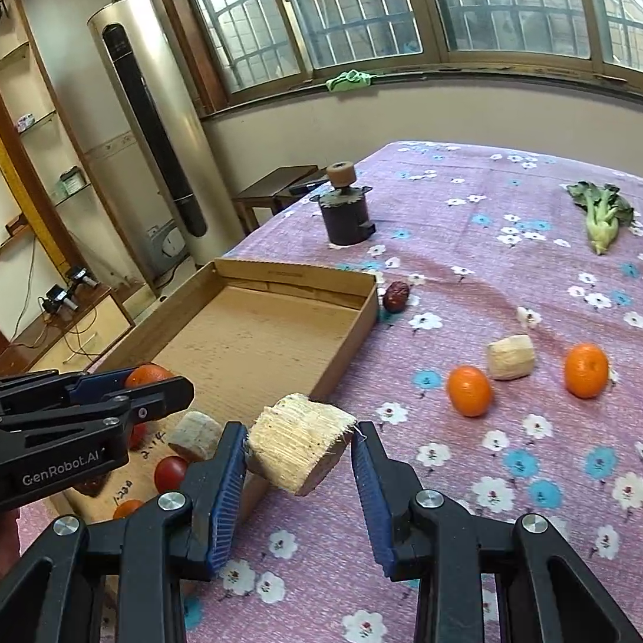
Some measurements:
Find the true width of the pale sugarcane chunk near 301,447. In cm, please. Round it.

3cm

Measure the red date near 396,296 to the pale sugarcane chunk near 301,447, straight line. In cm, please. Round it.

23cm

